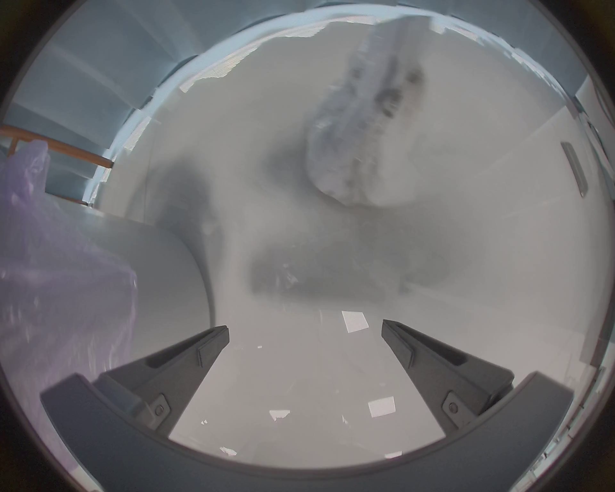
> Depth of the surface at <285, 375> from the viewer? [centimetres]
13
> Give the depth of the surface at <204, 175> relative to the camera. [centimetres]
16
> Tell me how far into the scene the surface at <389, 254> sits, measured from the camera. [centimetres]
12
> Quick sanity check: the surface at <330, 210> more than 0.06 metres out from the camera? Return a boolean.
True
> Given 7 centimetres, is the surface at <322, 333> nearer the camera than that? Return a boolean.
False
